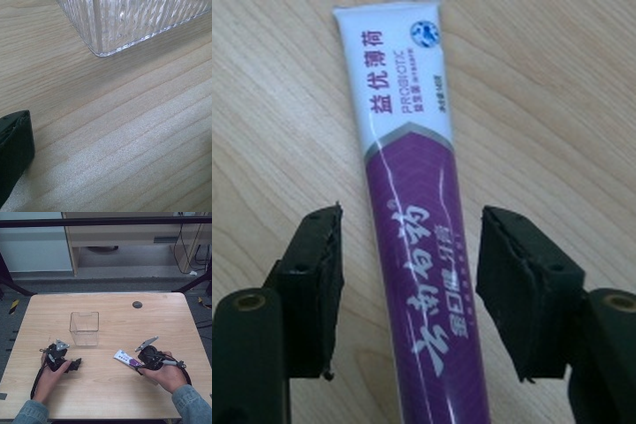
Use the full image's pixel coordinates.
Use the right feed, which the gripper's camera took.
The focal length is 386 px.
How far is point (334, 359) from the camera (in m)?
0.143
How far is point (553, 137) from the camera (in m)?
0.161
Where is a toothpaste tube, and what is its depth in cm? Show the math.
Location: (412, 219)
Endpoints: (374, 220), (462, 209)
Span in pixels = sqrt((462 - 374)^2 + (220 - 209)^2) = 89 px
Real span: about 3.2 cm
Distance from the camera = focal length * real span / span in pixels = 386 * 3.2 / 89 = 13.9 cm
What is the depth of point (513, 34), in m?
0.170
